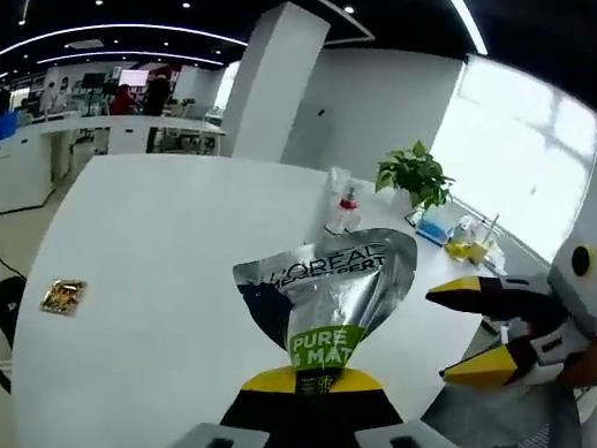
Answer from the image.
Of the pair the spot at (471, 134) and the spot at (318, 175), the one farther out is the spot at (471, 134).
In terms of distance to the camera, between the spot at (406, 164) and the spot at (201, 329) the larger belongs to the spot at (406, 164).
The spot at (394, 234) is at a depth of 0.4 feet.
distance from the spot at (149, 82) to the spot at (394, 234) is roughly 15.8 feet
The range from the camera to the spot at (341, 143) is 10.4 feet.
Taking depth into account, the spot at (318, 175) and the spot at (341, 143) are 6.8 feet apart.
